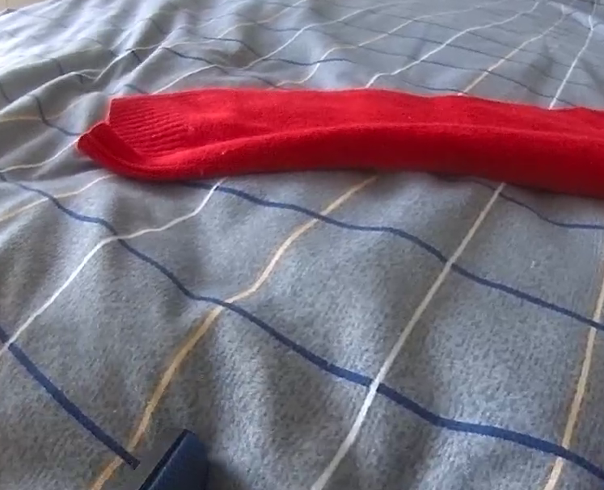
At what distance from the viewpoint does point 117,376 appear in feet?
0.380

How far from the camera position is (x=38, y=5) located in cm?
53.7

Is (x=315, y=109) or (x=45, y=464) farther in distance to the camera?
(x=315, y=109)

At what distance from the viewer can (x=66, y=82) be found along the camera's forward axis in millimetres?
294

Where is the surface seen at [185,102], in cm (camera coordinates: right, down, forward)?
(-6.1, -7.1, 24.1)

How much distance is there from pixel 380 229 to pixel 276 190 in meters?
0.046

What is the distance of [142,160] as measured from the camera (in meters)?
0.216

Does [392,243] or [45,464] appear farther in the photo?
[392,243]

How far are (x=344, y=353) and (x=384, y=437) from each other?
0.026 meters

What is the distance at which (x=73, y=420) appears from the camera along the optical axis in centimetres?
10.7

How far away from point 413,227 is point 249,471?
9.7cm

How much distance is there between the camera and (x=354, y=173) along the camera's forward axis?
7.63 inches

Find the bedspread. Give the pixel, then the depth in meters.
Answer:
[298, 338], 0.129 meters

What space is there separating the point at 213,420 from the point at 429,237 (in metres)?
0.091

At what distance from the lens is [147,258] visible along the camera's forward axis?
154 mm

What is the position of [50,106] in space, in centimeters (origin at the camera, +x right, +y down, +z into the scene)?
(-15.4, -8.4, 26.5)

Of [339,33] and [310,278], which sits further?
[339,33]

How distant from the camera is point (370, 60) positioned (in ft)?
1.044
